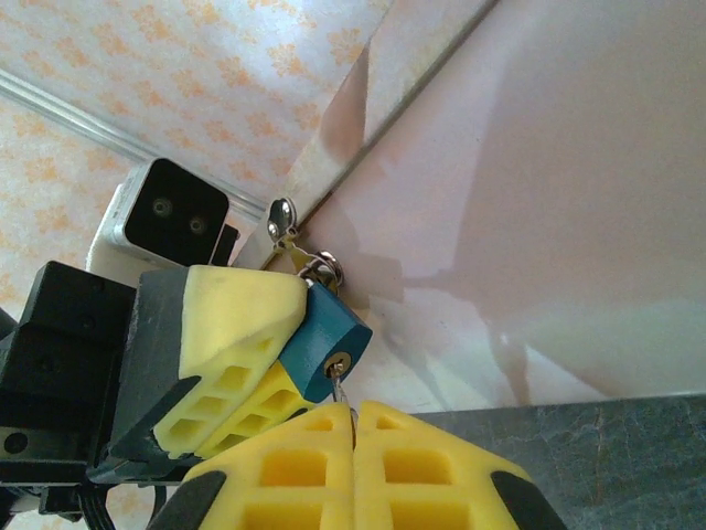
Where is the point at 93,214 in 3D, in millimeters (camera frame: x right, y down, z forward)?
(-471, -83, 762)

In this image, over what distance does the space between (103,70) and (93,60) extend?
0.72 inches

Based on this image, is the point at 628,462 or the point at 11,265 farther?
the point at 11,265

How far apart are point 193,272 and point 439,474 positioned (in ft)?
0.30

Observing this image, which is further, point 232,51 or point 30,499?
point 232,51

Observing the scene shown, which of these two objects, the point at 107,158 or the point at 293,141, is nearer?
the point at 293,141

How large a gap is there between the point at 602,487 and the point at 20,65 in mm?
969

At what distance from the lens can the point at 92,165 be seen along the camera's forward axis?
789 millimetres

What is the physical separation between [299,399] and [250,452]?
0.231ft

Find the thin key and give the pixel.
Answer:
[340,394]

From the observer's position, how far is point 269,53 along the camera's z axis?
0.58 metres

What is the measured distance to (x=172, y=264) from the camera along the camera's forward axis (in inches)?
7.50

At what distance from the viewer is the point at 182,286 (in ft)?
0.42

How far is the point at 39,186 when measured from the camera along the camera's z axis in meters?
0.74

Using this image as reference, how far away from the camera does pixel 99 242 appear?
0.602ft

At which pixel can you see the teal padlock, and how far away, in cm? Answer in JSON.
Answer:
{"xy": [329, 334], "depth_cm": 11.3}

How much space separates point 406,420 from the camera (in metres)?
0.08

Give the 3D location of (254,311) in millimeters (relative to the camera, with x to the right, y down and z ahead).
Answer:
(-28, 14, 118)

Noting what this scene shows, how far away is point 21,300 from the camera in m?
0.67
